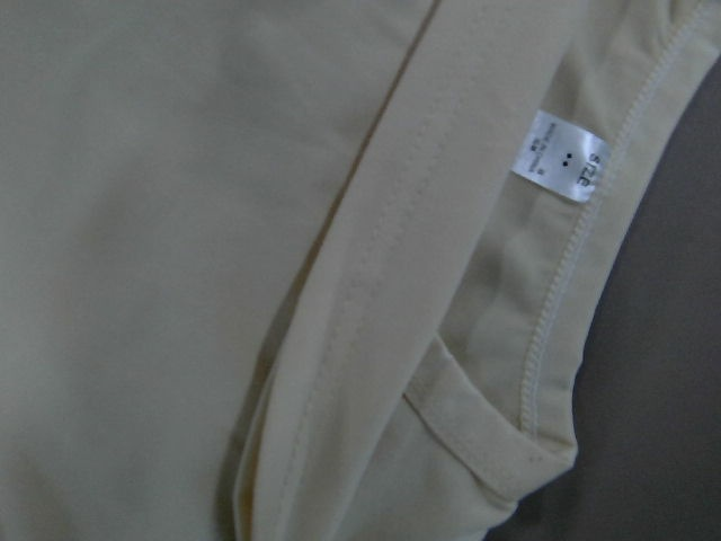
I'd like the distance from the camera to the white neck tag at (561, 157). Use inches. 6.2 inches.
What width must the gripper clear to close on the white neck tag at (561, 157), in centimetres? 2.5 centimetres.
